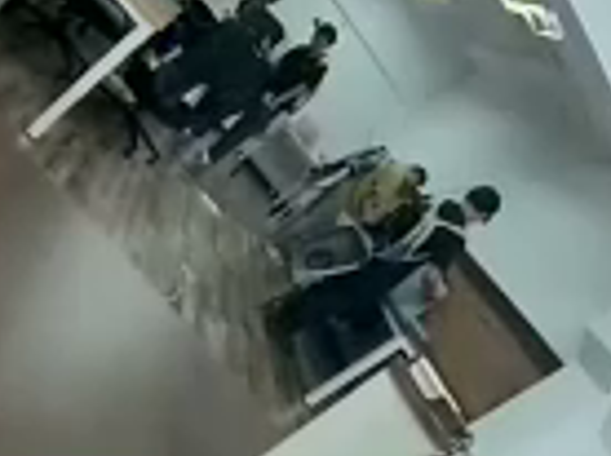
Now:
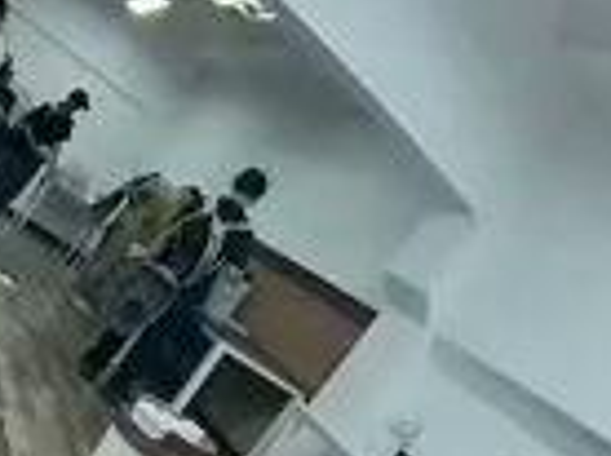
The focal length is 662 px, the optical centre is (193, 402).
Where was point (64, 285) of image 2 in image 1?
[262, 230]
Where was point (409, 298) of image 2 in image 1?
[600, 362]
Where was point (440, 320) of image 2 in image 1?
out of view
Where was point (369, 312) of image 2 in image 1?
[555, 361]
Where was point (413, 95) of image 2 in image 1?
out of view
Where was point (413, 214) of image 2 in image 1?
out of view
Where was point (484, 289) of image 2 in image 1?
out of view
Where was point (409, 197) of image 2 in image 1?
out of view
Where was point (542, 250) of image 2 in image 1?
out of view
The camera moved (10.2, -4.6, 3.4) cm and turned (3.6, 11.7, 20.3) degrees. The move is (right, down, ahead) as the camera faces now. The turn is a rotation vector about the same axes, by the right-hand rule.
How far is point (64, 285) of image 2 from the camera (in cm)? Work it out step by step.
In image 1: (262, 230)
Lens distortion: small
With the camera's turn undone = (262, 230) rotated by (-3.6, -11.7, -20.3) degrees = (73, 282)
Parallax in x = 73 - 64 = 9 px, too small to triangulate
Depth ~ 509.4 cm
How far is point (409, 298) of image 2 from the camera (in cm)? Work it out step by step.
In image 1: (600, 362)
Lens distortion: too large to triangulate
Depth ~ 355.0 cm
